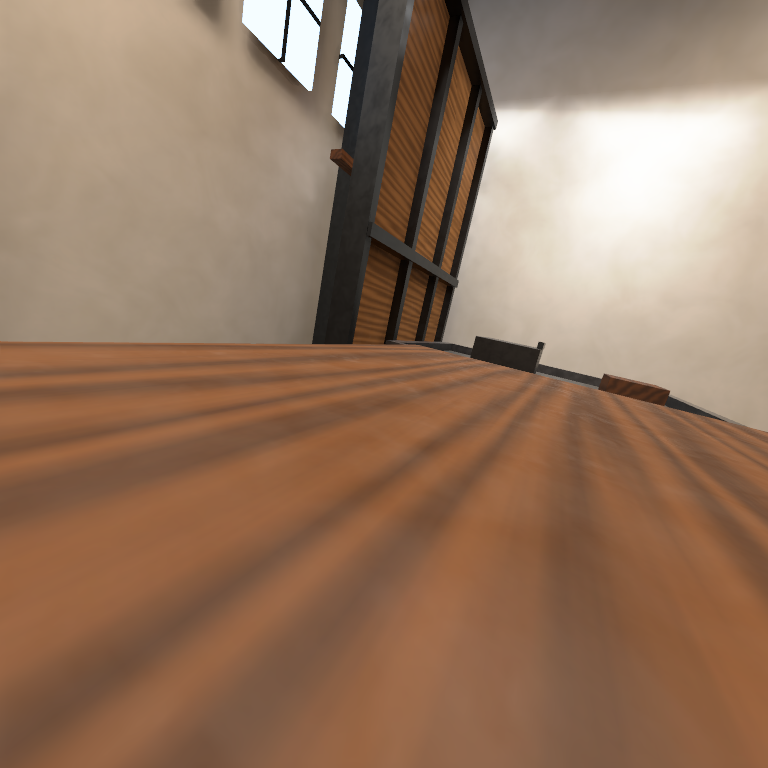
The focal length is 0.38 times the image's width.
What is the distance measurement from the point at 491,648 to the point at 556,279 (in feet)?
9.601

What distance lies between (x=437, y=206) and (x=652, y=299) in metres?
1.667

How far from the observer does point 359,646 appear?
71 mm

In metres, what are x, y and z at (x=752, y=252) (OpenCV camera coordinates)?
(2.332, -0.832, 1.998)

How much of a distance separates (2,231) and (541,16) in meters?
3.648

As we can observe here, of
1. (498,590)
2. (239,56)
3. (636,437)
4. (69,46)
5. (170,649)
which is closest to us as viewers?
(170,649)

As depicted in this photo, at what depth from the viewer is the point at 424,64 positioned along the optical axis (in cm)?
158.1

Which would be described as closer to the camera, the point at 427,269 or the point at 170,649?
the point at 170,649

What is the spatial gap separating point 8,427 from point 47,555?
0.279 ft

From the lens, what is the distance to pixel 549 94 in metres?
2.409

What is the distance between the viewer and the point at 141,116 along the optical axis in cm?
153.2

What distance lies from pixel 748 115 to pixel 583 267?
1148 mm

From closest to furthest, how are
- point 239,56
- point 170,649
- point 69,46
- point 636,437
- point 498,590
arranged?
point 170,649 < point 498,590 < point 636,437 < point 69,46 < point 239,56

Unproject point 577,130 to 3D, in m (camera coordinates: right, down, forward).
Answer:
(1.441, -1.888, 2.352)

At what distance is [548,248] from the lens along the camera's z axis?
8.263 feet

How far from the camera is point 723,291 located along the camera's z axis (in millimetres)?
2078

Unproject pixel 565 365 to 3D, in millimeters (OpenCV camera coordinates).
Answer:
(1465, -149, 2548)

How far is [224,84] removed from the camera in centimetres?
180.1

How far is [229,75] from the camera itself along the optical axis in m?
1.810

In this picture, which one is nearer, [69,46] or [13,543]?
[13,543]

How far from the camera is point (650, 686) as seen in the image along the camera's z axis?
0.249 ft

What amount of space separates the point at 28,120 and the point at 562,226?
10.011ft

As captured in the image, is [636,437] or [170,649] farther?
[636,437]
